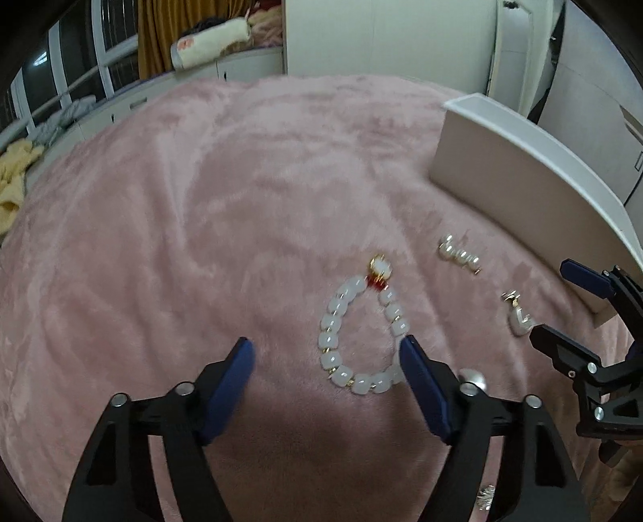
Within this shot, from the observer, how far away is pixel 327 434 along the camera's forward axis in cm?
10.3

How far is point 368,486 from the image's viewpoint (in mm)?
89

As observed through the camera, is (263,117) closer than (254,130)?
No

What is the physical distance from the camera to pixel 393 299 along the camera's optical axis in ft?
0.497

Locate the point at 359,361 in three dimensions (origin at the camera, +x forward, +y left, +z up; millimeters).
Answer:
(125, -19, -45)

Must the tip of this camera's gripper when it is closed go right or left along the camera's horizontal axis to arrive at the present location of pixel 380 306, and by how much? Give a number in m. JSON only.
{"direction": "right", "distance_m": 0.034}

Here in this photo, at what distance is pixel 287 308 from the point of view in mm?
135

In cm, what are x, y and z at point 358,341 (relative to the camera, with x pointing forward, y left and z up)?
(13.1, -1.9, -3.5)

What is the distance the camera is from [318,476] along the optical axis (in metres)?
0.091

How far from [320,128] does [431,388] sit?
11.83 inches

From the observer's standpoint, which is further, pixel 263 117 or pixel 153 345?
pixel 263 117

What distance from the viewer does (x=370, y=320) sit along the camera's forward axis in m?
0.140

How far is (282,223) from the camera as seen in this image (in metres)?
0.168

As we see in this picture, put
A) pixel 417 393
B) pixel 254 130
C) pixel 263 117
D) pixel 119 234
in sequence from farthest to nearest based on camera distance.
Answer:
pixel 263 117
pixel 254 130
pixel 119 234
pixel 417 393

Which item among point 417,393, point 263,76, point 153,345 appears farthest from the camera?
point 263,76

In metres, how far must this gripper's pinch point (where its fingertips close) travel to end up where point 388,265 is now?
0.071

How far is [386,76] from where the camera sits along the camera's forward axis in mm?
510

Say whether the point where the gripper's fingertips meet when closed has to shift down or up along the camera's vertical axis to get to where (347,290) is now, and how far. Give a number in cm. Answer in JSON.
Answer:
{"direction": "up", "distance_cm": 2.6}

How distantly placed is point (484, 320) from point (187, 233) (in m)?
0.225

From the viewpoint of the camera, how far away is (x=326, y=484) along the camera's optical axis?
0.089 m

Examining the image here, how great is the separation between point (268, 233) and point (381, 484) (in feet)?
0.546

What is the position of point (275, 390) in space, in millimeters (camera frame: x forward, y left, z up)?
(111, 24, -56)

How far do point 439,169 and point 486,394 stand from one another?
237mm

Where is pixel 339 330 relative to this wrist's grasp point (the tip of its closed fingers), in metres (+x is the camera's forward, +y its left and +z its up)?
(0.002, -0.009, 0.005)

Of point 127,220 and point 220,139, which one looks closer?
point 127,220

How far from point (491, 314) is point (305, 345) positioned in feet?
0.459

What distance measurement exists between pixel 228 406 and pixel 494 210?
28.0cm
